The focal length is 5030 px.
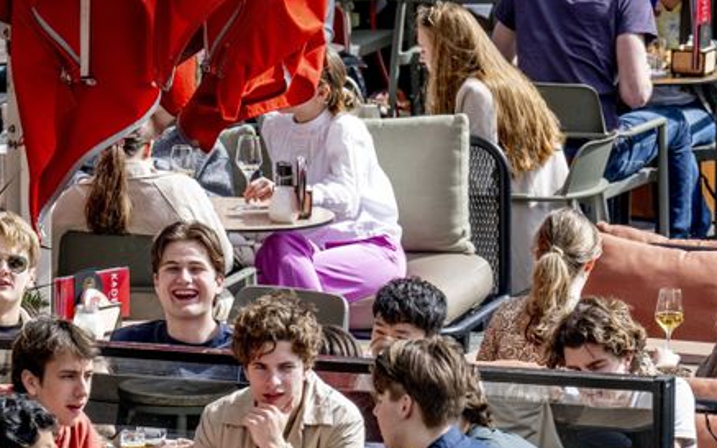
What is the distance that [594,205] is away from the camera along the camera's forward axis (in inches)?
834

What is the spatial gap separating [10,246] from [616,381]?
2.40 m

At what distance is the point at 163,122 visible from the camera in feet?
60.2

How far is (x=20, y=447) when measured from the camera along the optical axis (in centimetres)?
1159

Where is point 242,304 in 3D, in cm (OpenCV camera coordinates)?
(-37, 26, 1615)

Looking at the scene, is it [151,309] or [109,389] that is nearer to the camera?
[109,389]

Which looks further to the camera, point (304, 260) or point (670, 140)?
point (670, 140)

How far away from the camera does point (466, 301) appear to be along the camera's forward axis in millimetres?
19192

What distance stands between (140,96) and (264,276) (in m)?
9.96

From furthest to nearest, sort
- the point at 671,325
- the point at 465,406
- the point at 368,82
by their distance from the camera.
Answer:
the point at 368,82 → the point at 671,325 → the point at 465,406

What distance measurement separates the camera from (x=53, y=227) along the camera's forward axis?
18538mm

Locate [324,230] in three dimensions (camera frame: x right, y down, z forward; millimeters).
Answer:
(-129, 25, 18859)

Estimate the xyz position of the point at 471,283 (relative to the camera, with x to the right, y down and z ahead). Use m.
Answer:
(0.44, 0.23, 19.41)

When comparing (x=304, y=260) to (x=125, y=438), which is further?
(x=304, y=260)

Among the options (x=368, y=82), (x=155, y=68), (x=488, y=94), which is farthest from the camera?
(x=368, y=82)

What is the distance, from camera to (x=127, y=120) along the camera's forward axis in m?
9.02

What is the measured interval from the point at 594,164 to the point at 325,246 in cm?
212

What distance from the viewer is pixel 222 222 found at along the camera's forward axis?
18.4 meters

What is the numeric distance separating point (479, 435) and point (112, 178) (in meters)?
6.75

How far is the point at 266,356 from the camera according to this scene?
42.1 ft

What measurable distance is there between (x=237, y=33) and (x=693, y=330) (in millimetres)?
8682

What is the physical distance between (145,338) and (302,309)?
7.79ft

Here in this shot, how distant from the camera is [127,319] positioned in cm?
1757
